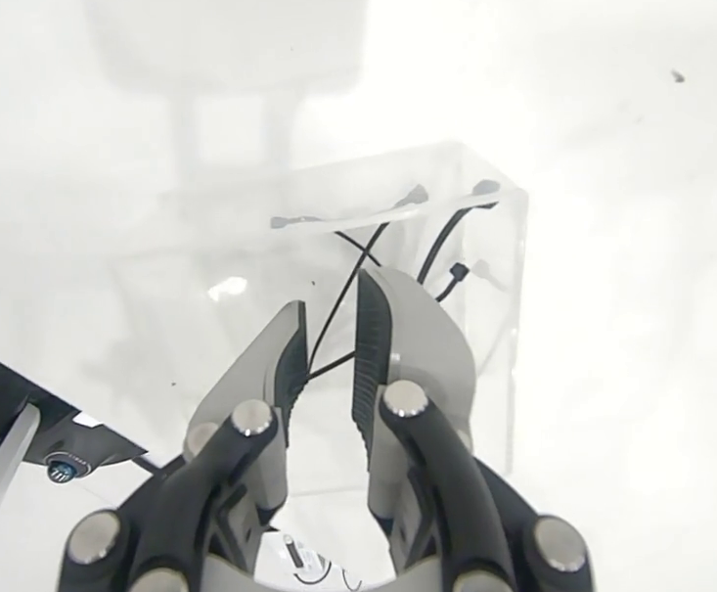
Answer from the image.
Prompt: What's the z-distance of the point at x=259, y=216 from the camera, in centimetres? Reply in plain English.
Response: Measured from the camera, the point at x=259, y=216 is 13.0 centimetres away.

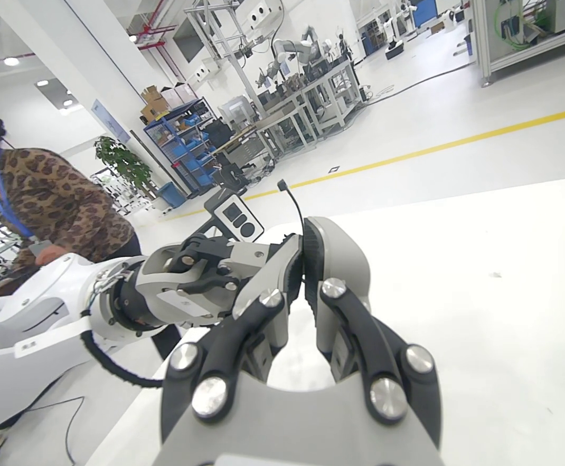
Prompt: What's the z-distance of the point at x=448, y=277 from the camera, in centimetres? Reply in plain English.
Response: Measured from the camera, the point at x=448, y=277 is 29.5 centimetres away.

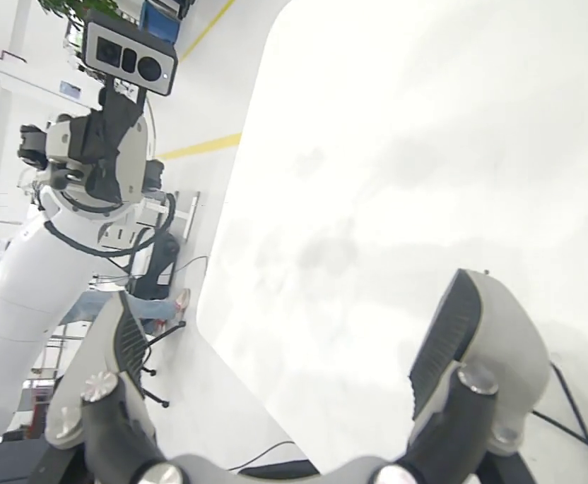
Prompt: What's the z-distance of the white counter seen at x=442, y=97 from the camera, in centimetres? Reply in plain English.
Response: Measured from the camera, the white counter seen at x=442, y=97 is 27.4 centimetres away.

